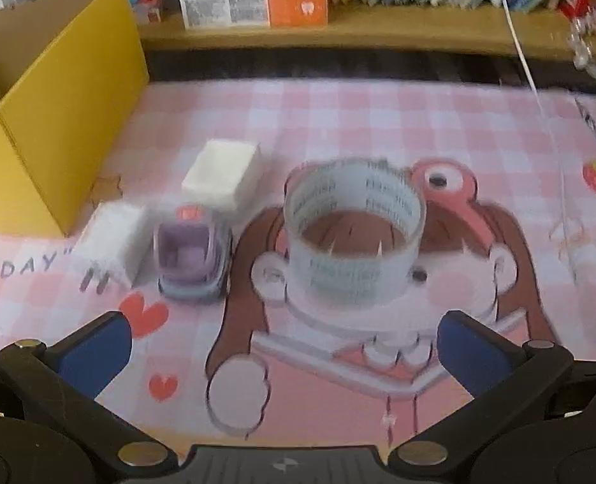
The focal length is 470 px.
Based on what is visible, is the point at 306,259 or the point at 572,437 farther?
the point at 306,259

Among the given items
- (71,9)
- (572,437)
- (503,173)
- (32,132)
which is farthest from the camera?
(71,9)

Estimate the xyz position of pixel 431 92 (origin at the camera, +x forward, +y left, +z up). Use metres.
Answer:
(0.409, -0.123, 0.135)

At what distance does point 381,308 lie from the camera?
27.5 centimetres

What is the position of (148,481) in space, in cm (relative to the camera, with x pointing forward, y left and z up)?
(5.1, 1.8, -3.0)

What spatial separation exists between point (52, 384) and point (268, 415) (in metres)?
0.181

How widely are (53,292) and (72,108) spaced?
0.445 feet

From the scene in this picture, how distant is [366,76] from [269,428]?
0.383m

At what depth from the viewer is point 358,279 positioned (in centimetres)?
25.6

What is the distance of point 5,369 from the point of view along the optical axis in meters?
0.074

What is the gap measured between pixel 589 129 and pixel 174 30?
0.415m

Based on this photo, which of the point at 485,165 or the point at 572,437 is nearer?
the point at 572,437

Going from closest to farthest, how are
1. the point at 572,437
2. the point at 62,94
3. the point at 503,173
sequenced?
the point at 572,437
the point at 62,94
the point at 503,173

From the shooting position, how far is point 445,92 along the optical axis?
0.408 m

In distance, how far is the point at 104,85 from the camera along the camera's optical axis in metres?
0.359

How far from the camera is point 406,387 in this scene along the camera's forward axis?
0.243 m

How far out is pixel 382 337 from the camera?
263 millimetres

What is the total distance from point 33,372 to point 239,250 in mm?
235

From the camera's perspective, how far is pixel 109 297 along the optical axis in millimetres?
289

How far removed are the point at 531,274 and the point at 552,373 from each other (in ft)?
0.752

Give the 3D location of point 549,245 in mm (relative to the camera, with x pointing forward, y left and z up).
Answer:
(293, -172, -5)

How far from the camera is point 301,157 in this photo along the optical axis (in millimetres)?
362

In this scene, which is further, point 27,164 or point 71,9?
point 71,9
